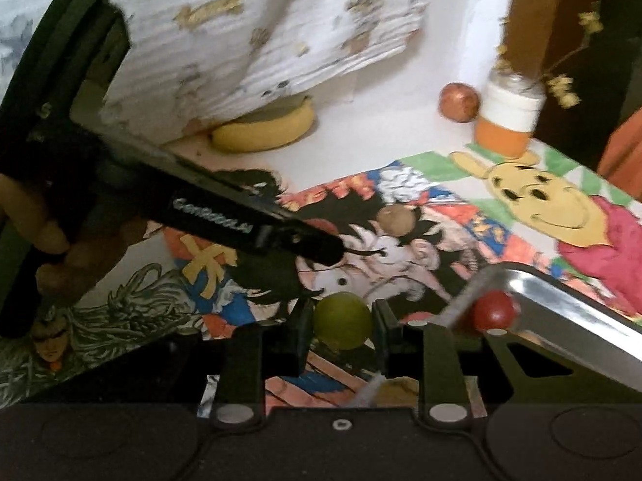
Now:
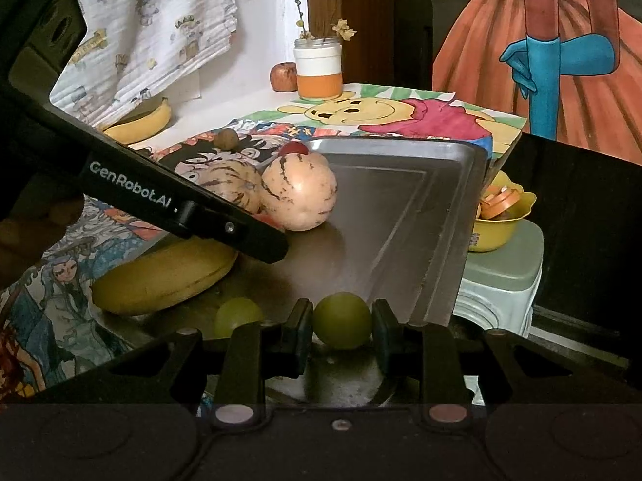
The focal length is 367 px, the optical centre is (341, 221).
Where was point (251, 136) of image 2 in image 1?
[422, 207]
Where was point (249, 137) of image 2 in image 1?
[419, 209]
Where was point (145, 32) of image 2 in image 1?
[300, 3]
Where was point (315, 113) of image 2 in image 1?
[497, 185]
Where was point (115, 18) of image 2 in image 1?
out of view
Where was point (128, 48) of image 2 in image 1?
[273, 21]
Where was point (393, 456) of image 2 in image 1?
on the gripper
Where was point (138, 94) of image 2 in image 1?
[274, 87]
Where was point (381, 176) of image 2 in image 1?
hidden
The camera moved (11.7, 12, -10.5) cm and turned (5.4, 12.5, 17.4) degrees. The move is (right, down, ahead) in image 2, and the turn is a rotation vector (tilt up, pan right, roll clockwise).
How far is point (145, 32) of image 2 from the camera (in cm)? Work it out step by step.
Same point in image 1: (300, 3)
Lens distortion: too large to triangulate
Estimated depth ~ 44.5 cm
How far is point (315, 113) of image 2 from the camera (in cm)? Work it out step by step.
Same point in image 1: (497, 185)
Lens distortion: too large to triangulate
Estimated depth ~ 53.1 cm
